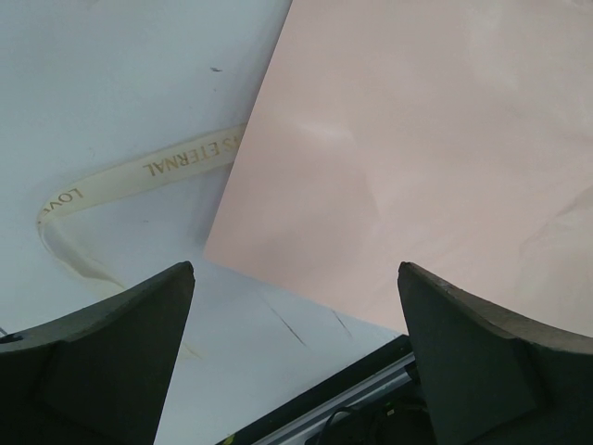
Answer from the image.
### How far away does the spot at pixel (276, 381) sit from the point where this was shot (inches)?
13.2 in.

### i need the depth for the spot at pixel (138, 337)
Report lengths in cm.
9.8 cm.

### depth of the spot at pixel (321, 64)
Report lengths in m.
0.242 m.

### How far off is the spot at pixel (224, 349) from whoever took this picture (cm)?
32.2 cm.

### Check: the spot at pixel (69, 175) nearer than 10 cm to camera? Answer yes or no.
No.

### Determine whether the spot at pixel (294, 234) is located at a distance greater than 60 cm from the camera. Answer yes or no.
No.

